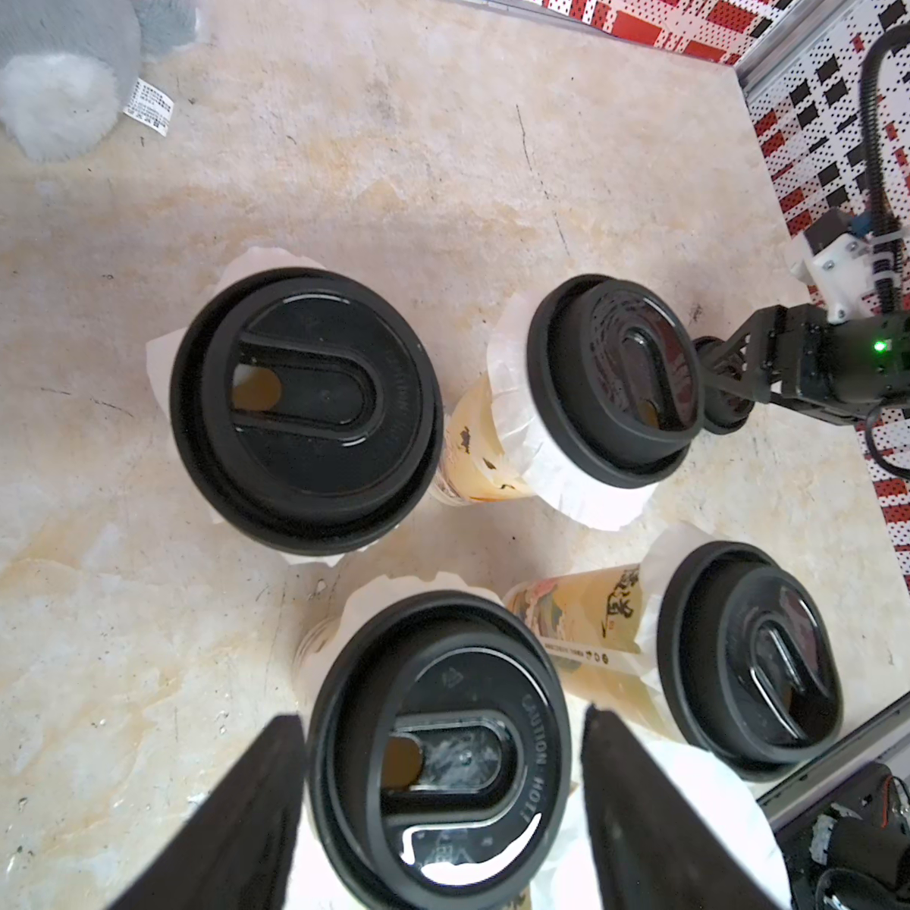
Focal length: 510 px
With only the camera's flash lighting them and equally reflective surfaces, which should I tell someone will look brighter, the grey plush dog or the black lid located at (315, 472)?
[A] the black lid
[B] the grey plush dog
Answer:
[A] the black lid
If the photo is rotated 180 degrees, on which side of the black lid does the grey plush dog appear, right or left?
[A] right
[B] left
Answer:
[A] right
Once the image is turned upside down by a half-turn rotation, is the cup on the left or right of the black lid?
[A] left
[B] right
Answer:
[A] left
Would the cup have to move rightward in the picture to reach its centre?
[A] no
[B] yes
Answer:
[A] no
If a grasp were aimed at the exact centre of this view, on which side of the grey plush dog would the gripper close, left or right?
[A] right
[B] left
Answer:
[A] right
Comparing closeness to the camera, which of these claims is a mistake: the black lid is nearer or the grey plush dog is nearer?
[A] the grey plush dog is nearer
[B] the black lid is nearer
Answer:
[A] the grey plush dog is nearer
